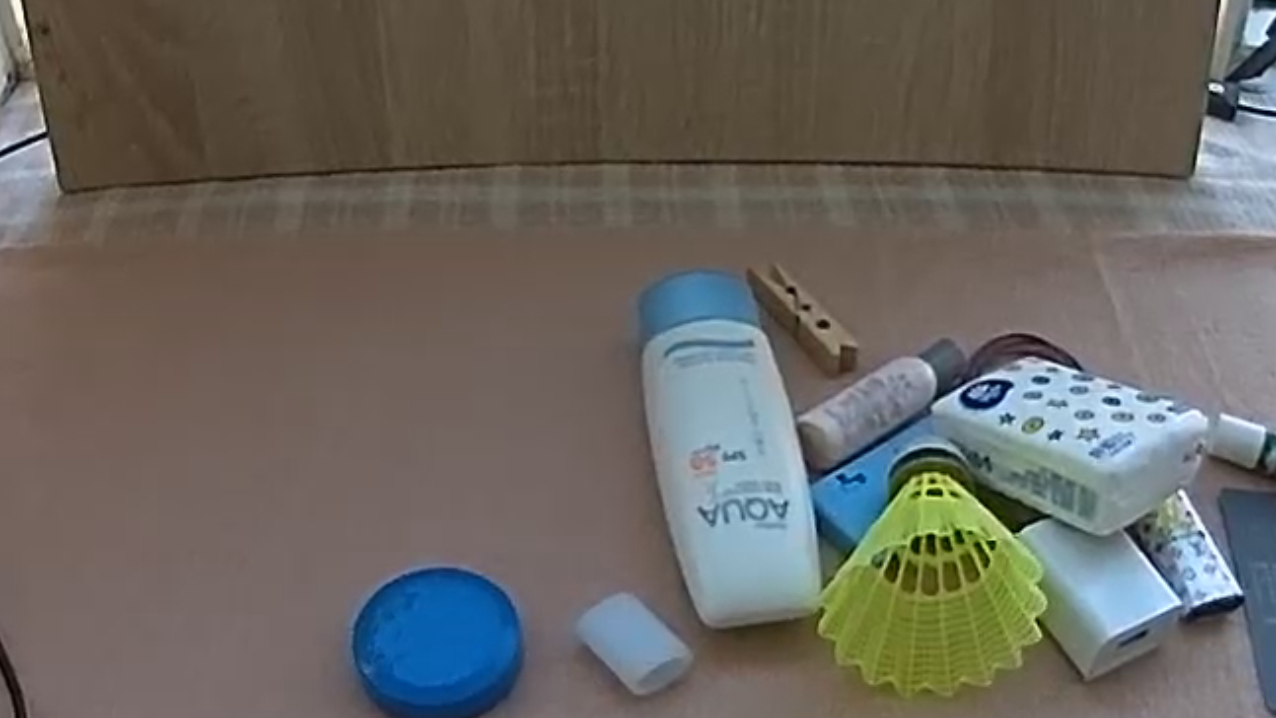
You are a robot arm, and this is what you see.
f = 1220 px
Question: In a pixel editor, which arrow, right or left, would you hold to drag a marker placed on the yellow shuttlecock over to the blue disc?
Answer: left

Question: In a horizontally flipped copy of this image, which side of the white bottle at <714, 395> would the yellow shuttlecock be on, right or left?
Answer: left

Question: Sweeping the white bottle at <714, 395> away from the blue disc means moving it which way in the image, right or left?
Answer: right

